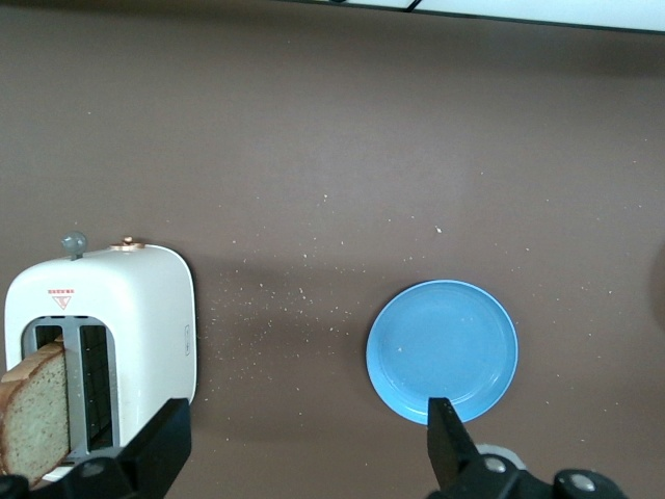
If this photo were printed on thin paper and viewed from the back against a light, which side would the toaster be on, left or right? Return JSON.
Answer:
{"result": "right"}
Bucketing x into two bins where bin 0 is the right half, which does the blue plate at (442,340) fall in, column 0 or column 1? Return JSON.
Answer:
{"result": "column 0"}
